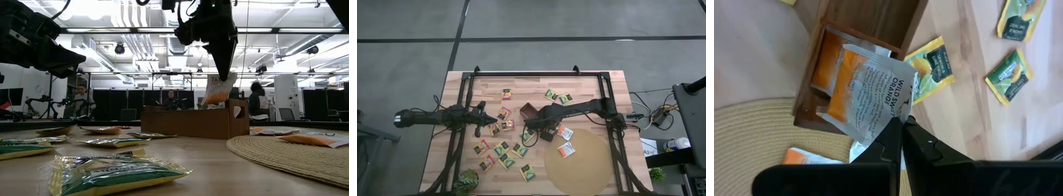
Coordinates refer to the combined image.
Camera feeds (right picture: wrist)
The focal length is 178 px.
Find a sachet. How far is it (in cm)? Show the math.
Position in the image: (867, 87)
Endpoints: (858, 141), (883, 55)
Apparent size = sqrt((883 - 858)^2 + (141 - 55)^2) = 90 px
Real size: about 6.2 cm
Depth = focal length * real size / apparent size = 178 * 6.2 / 90 = 12.3 cm
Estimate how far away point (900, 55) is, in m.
0.158
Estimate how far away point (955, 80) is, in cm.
24.6
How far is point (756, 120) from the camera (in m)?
0.190
